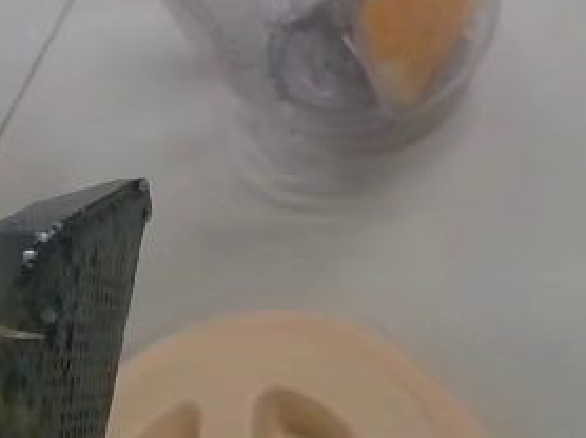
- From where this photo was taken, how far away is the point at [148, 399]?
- 0.241m
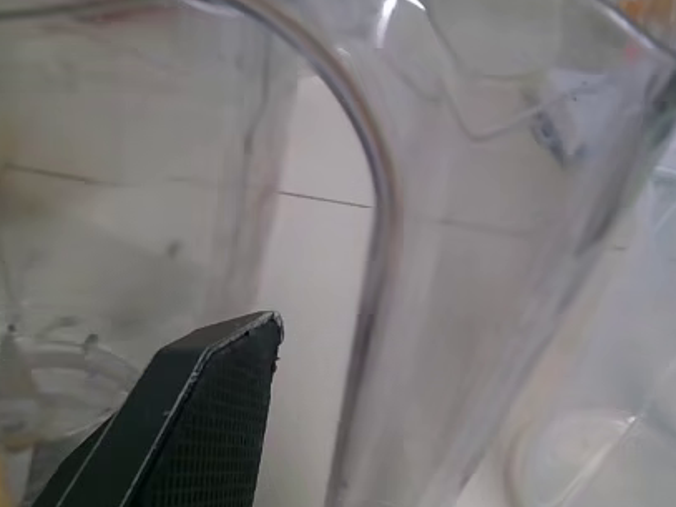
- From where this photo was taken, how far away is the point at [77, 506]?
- 0.058m
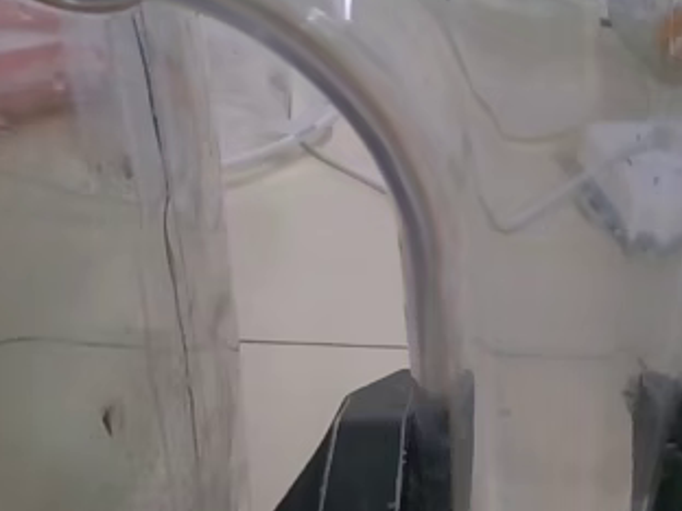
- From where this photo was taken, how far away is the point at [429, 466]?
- 0.074m
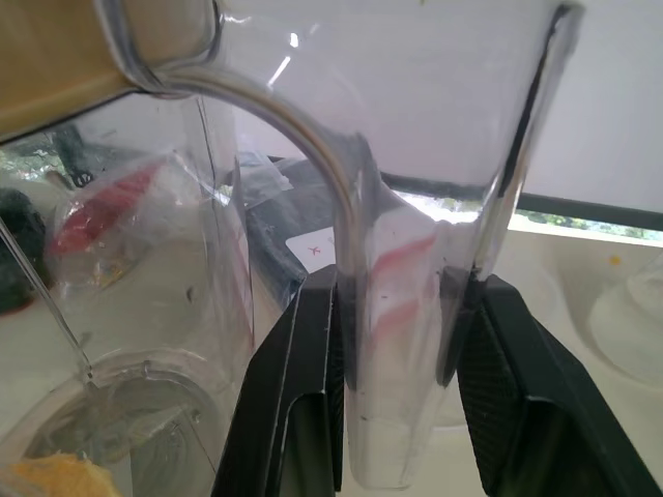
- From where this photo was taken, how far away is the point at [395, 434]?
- 0.097m
